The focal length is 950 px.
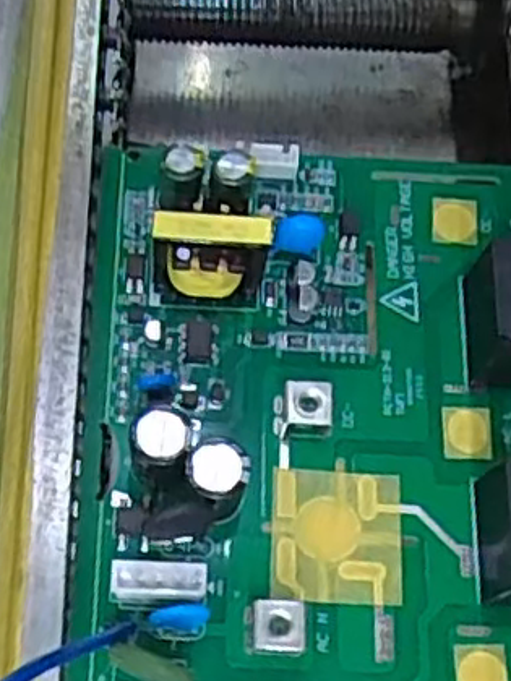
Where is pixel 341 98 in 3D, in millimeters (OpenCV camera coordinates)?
(32, -92, 378)

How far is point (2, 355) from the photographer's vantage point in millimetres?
196

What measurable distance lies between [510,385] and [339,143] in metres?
0.176

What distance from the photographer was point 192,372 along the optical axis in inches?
8.44

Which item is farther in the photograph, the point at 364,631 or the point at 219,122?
the point at 219,122

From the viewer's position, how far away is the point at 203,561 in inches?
7.75

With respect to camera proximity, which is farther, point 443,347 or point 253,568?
point 443,347

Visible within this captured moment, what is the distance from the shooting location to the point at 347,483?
0.684ft

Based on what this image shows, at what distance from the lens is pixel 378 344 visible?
22.2cm

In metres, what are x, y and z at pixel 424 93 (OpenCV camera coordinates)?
(0.064, -0.094, 0.383)

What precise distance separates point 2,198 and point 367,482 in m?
0.102

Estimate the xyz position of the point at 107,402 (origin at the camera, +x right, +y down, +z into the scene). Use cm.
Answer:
(-3.3, 1.4, 21.1)

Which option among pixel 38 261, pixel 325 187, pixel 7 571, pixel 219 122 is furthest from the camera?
pixel 219 122

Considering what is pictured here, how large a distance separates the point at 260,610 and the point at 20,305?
0.082m

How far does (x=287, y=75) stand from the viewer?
385 millimetres

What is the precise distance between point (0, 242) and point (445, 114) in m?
0.223

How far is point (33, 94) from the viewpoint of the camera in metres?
0.228

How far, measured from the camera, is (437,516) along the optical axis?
0.682ft

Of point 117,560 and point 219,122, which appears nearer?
point 117,560

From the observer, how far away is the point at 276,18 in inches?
13.66

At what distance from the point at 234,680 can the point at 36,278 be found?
9.7 centimetres

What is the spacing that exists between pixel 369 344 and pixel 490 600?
2.46 inches

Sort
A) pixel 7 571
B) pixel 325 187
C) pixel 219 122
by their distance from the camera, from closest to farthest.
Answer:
1. pixel 7 571
2. pixel 325 187
3. pixel 219 122
